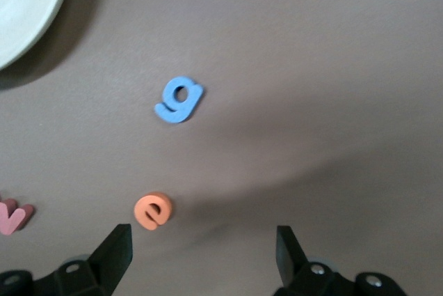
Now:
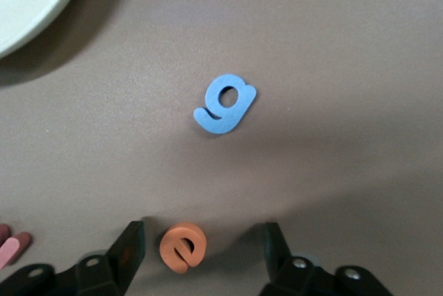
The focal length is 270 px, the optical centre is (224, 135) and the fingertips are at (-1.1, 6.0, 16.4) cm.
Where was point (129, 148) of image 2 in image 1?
[106, 136]
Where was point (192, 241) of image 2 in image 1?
[159, 205]
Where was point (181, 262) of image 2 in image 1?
[152, 221]
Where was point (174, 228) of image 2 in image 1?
[145, 196]
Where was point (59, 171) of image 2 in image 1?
[52, 156]
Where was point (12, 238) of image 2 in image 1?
[19, 209]
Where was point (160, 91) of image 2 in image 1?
[129, 90]
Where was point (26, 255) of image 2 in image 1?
[32, 221]
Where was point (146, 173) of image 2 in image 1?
[121, 155]
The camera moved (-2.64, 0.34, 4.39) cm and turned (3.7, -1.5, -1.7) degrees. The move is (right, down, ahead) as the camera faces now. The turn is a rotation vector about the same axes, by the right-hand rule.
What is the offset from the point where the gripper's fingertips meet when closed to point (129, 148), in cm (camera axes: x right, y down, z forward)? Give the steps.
In image 1: (106, 136)
Lens distortion: small
Corrected for the turn = (106, 136) rotated by (-3.7, 1.5, 1.7) degrees = (114, 150)
Disparity in x = 114 - 129 = -15 px
Pixels from centre = 114 - 224 = -110 px
Depth = (focal length * move right - pixels from centre * move ahead) / disparity = (270 * (-2.64) - (-110) * 4.39) / (-15) = (-712.8 - (-482.9)) / (-15) = -229.9 / (-15) = 15.3 cm
Right of the camera = (x - centre x) * depth / focal length = (129 - 224) * 15.3 / 270 = -5.4 cm
Down from the camera = (y - centre y) * depth / focal length = (148 - 135) * 15.3 / 270 = 0.7 cm
Offset = (right, down, depth) - fingertips = (-5.4, 0.7, 15.3) - (-1.1, 6.0, 16.4) = (-4.3, -5.3, -1.1) cm
Is that point where the fingertips would close? no
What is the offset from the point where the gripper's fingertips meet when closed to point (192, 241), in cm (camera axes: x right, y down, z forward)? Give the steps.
In image 1: (159, 205)
Lens distortion: small
Corrected for the turn = (159, 205) rotated by (-3.7, 1.5, 1.7) degrees = (163, 222)
Disparity in x = 163 - 192 = -29 px
Pixels from centre = 163 - 224 = -61 px
Depth = (focal length * move right - pixels from centre * move ahead) / disparity = (270 * (-2.64) - (-61) * 4.39) / (-29) = (-712.8 - (-267.79)) / (-29) = -445.01 / (-29) = 15.3 cm
Right of the camera = (x - centre x) * depth / focal length = (192 - 224) * 15.3 / 270 = -1.8 cm
Down from the camera = (y - centre y) * depth / focal length = (241 - 135) * 15.3 / 270 = 6.0 cm
Offset = (right, down, depth) - fingertips = (-1.8, 6.0, 15.3) - (-1.1, 6.0, 16.4) = (-0.7, 0.0, -1.1) cm
Is that point where the fingertips would close? yes
